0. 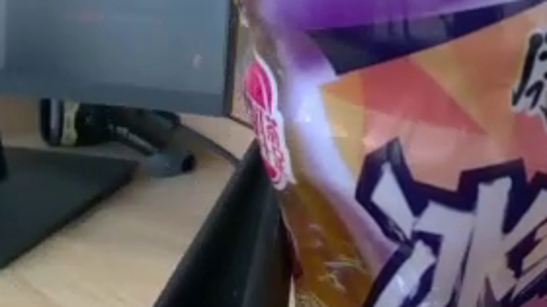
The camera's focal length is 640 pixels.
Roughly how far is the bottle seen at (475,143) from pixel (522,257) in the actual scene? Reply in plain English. Between the bottle seen at (475,143) and pixel (522,257), the distance is 18 mm.
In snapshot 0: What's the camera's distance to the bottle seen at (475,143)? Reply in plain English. The image puts the bottle seen at (475,143) at a depth of 66 mm.
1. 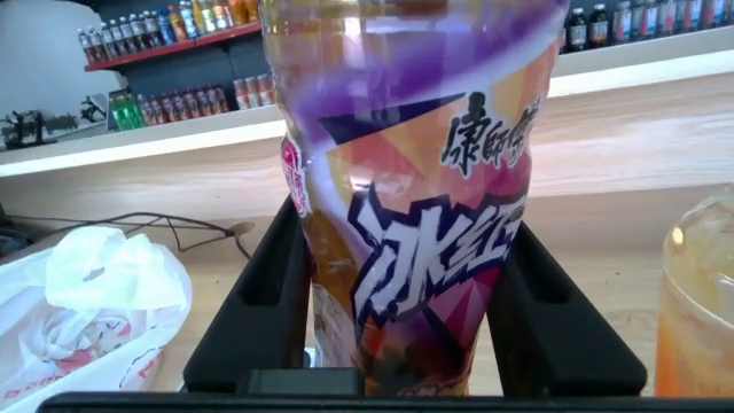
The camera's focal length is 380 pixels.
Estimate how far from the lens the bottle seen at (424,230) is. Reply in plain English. The bottle seen at (424,230) is at a depth of 76 mm.
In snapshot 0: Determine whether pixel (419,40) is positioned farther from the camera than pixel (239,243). No.
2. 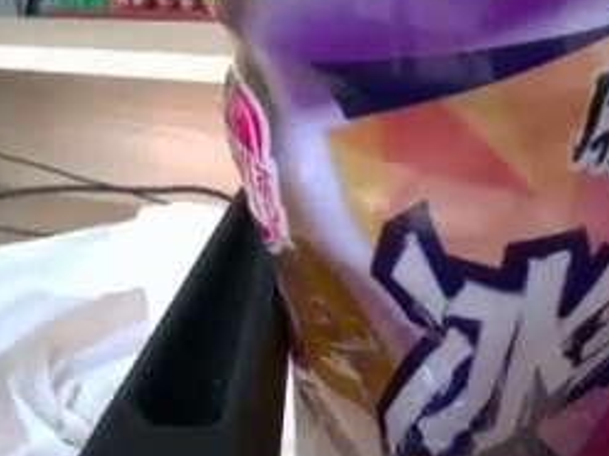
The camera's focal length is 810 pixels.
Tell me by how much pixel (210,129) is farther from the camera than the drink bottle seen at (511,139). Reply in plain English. Along the optical axis, pixel (210,129) is offset behind the drink bottle seen at (511,139) by 671 mm.
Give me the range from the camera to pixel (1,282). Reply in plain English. The camera sees pixel (1,282) at a depth of 499 mm.
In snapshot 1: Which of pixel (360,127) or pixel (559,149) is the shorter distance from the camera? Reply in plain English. Looking at pixel (360,127) and pixel (559,149), what sits nearer the lens is pixel (360,127).
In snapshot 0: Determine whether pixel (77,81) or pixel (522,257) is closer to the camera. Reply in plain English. Between pixel (77,81) and pixel (522,257), the one that comes first in depth is pixel (522,257).
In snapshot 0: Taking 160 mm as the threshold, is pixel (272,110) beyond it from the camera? No.
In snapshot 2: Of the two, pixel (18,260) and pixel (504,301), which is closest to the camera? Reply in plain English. Comparing pixel (18,260) and pixel (504,301), the smaller distance from the camera belongs to pixel (504,301).
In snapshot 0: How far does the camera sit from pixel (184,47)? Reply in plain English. The z-distance from the camera to pixel (184,47) is 446 mm.
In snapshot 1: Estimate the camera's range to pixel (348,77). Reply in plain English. The estimated depth of pixel (348,77) from the camera is 63 mm.
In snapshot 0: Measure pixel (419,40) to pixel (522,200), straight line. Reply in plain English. distance from pixel (419,40) to pixel (522,200) is roughly 23 mm
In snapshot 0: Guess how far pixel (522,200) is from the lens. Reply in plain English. From where the picture was taken, pixel (522,200) is about 70 mm away.
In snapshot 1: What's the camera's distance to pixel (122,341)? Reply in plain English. Along the camera's viewing axis, pixel (122,341) is 413 mm out.
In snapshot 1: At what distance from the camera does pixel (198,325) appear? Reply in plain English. The camera's distance to pixel (198,325) comes out to 417 mm.
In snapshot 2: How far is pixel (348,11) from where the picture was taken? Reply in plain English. The distance between the lens and pixel (348,11) is 63 mm.
